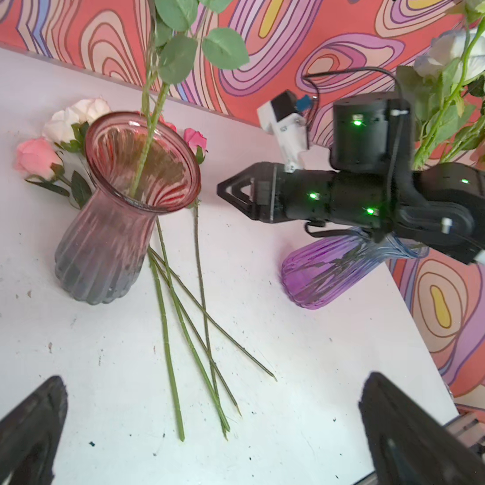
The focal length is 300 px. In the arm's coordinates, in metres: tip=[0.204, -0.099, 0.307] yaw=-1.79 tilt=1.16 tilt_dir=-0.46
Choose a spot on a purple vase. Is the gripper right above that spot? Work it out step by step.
Purple vase: at (322, 268)
Where the gripper would land: (65, 440)
Gap right in the picture ≈ 0.333 m
Gap up in the picture ≈ 0.225 m
Picture right, in the arm's axes = (cos(yaw), sin(yaw)) = (cos(-1.79), sin(-1.79)) = (-0.217, -0.976)
Picture up, in the arm's axes = (-sin(yaw), cos(yaw)) = (0.976, -0.217)
Move = gap right × picture right + gap up × picture up = 0.333 × (-0.217, -0.976) + 0.225 × (0.976, -0.217) = (0.147, -0.374) m
Goal = tip + move = (0.204, -0.099) + (0.147, -0.374) = (0.351, -0.473) m
Distance to move = √(0.147² + (-0.374)²) = 0.402 m
Lined up (within 0.02 m)? 0.402 ≥ 0.02, so no
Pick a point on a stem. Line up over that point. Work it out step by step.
Stem: at (177, 411)
Where the gripper would land: (65, 440)
Gap right in the picture ≈ 0.123 m
Gap up in the picture ≈ 0.029 m
Picture right, in the arm's axes = (cos(yaw), sin(yaw)) = (cos(-1.79), sin(-1.79)) = (-0.217, -0.976)
Picture up, in the arm's axes = (-sin(yaw), cos(yaw)) = (0.976, -0.217)
Move = gap right × picture right + gap up × picture up = 0.123 × (-0.217, -0.976) + 0.029 × (0.976, -0.217) = (0.002, -0.126) m
Goal = tip + move = (0.204, -0.099) + (0.002, -0.126) = (0.206, -0.225) m
Distance to move = √(0.002² + (-0.126)²) = 0.126 m
Lined up already (within 0.02 m)? 0.126 ≥ 0.02, so no
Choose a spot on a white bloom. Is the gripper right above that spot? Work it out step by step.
White bloom: at (446, 47)
Where the gripper would land: (65, 440)
Gap right in the picture ≈ 0.263 m
Gap up in the picture ≈ 0.336 m
Picture right, in the arm's axes = (cos(yaw), sin(yaw)) = (cos(-1.79), sin(-1.79)) = (-0.217, -0.976)
Picture up, in the arm's axes = (-sin(yaw), cos(yaw)) = (0.976, -0.217)
Move = gap right × picture right + gap up × picture up = 0.263 × (-0.217, -0.976) + 0.336 × (0.976, -0.217) = (0.271, -0.330) m
Goal = tip + move = (0.204, -0.099) + (0.271, -0.330) = (0.475, -0.429) m
Distance to move = √(0.271² + (-0.330)²) = 0.427 m
Lined up (within 0.02 m)? 0.427 ≥ 0.02, so no
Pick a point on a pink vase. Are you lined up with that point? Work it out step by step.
Pink vase: at (100, 252)
Where the gripper would land: (65, 440)
Gap right in the picture ≈ -0.020 m (measured in the arm's xy plane; from this camera angle, the point appears right of the landing spot)
Gap up in the picture ≈ 0.142 m
Picture right, in the arm's axes = (cos(yaw), sin(yaw)) = (cos(-1.79), sin(-1.79)) = (-0.217, -0.976)
Picture up, in the arm's axes = (-sin(yaw), cos(yaw)) = (0.976, -0.217)
Move = gap right × picture right + gap up × picture up = -0.020 × (-0.217, -0.976) + 0.142 × (0.976, -0.217) = (0.143, -0.011) m
Goal = tip + move = (0.204, -0.099) + (0.143, -0.011) = (0.347, -0.110) m
Distance to move = √(0.143² + (-0.011)²) = 0.143 m
Lined up (within 0.02 m)? 0.143 ≥ 0.02, so no
